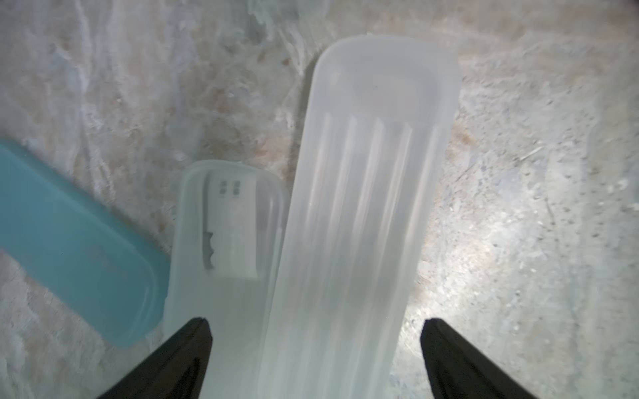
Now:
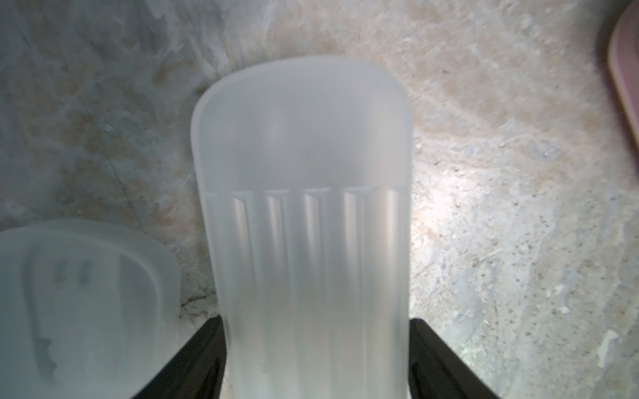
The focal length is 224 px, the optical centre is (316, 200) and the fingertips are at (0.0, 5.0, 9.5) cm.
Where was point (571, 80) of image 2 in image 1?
out of view
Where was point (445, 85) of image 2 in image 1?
[462, 19]
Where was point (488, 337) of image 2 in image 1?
[545, 240]
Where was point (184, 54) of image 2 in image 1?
[275, 41]
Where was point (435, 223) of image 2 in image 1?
[469, 129]
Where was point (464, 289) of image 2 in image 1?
[508, 189]
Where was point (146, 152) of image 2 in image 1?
[251, 106]
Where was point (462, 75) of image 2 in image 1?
[475, 7]
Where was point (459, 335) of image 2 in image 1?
[512, 237]
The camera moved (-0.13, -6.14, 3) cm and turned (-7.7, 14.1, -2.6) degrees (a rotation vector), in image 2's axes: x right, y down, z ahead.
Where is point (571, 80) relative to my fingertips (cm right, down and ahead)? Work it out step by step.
Match in image 1: out of view, so can't triangulate
Depth ~ 9.4 cm
Right of the camera ~ 10.8 cm
Down from the camera ~ -4.8 cm
Offset = (right, down, depth) - fingertips = (10.8, -4.8, 9.4) - (0.0, 5.0, 9.5) = (10.8, -9.8, -0.1) cm
Between the fingers? no
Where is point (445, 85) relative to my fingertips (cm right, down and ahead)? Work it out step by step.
Match in image 1: (462, 19)
Lens distortion: small
Without the rotation = (462, 19) rotated by (7.7, -14.1, 2.6) degrees = (413, -2)
Parallax in y = -2 - 85 = -87 px
Pixels from centre = -2 - 200 = -202 px
Depth = (focal length * move down - pixels from centre * move ahead) / parallax = (224 * (-6.14) - (-202) * 3) / (-87) = (-1375.36 - (-606)) / (-87) = -769.36 / (-87) = 8.8 cm
Right of the camera ~ 5.0 cm
Down from the camera ~ -4.3 cm
Offset = (right, down, depth) - fingertips = (5.0, -4.3, 8.8) - (0.0, 5.0, 9.5) = (5.0, -9.3, -0.7) cm
Between the fingers? no
